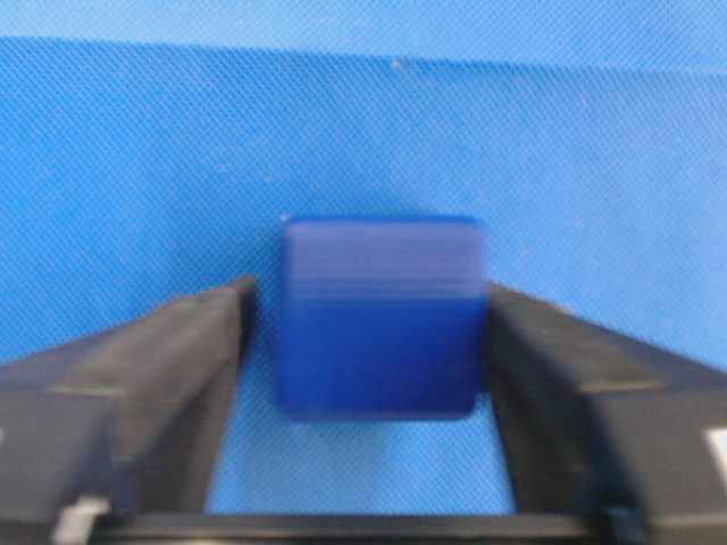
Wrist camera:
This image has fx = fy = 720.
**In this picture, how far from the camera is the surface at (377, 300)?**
approx. 0.142 m

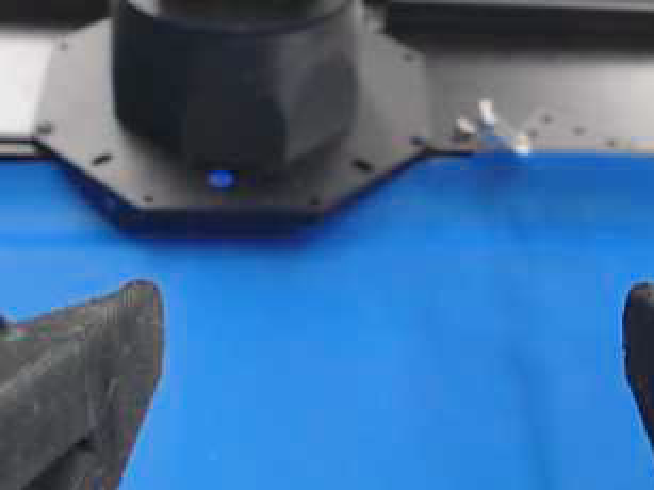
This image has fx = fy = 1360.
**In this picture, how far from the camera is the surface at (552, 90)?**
approx. 0.793 m

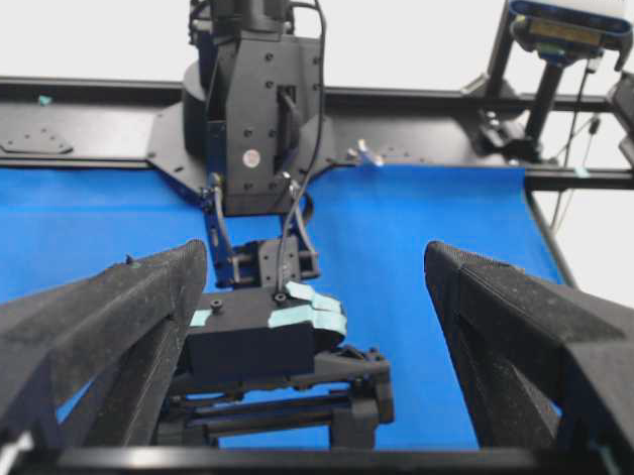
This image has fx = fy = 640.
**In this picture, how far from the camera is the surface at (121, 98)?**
approx. 0.804 m

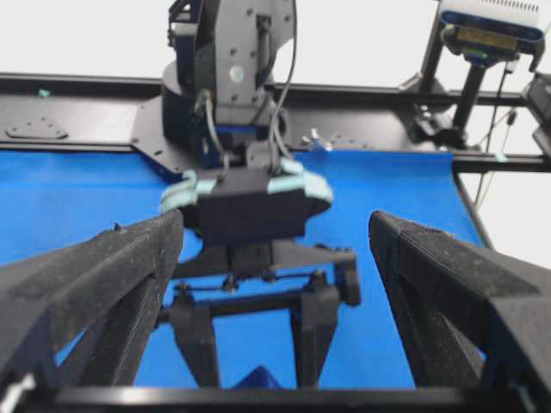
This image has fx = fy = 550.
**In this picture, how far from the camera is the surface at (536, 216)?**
approx. 0.668 m

